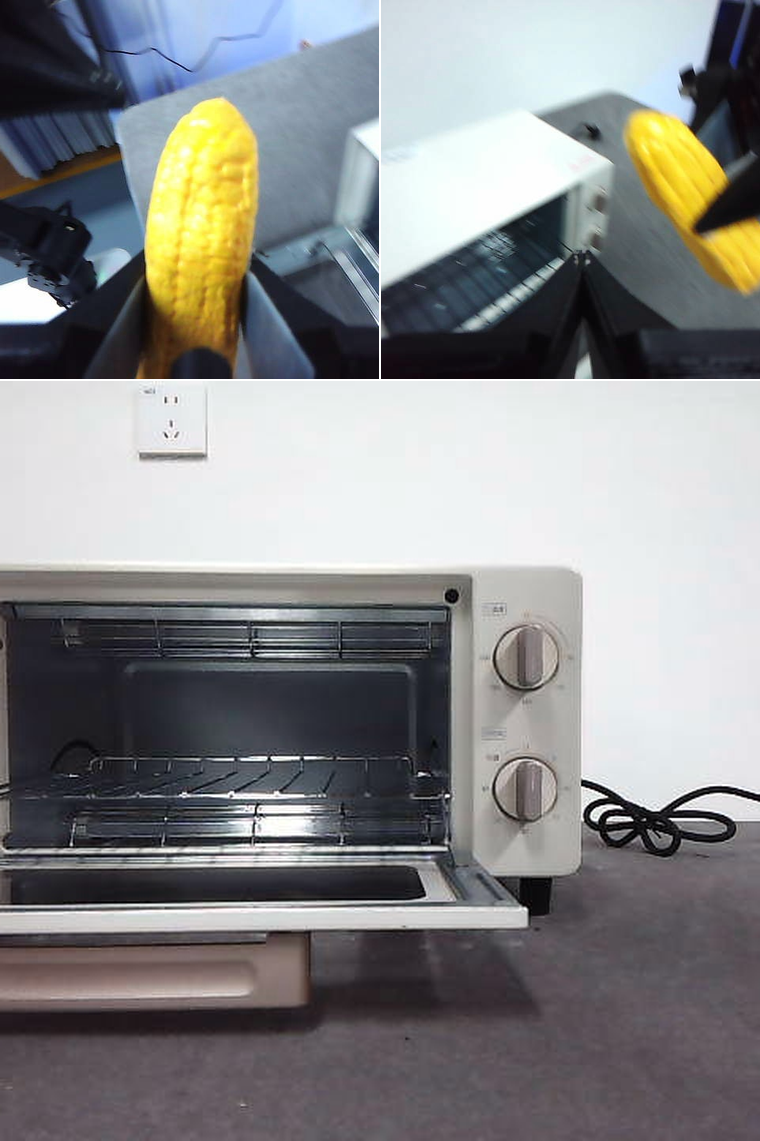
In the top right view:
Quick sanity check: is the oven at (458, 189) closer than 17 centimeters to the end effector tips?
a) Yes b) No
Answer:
b)
